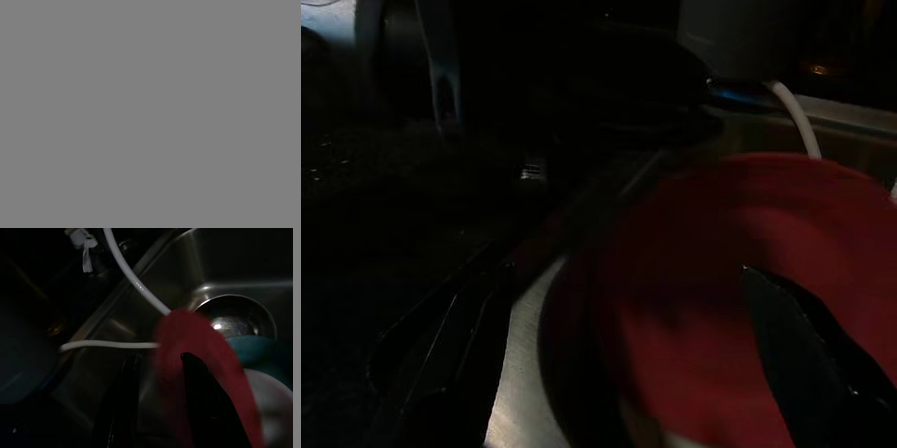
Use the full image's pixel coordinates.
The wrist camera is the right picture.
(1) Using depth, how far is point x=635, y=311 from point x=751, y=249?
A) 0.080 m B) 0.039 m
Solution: A)
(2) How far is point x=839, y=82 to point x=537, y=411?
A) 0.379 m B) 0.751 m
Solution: A)
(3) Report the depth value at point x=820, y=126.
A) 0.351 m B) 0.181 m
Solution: A)
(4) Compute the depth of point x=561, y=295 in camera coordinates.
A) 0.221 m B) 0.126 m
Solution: A)
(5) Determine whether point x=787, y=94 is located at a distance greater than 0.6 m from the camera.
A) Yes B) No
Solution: B)
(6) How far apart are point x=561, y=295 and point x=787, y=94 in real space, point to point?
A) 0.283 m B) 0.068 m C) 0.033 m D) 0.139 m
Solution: A)
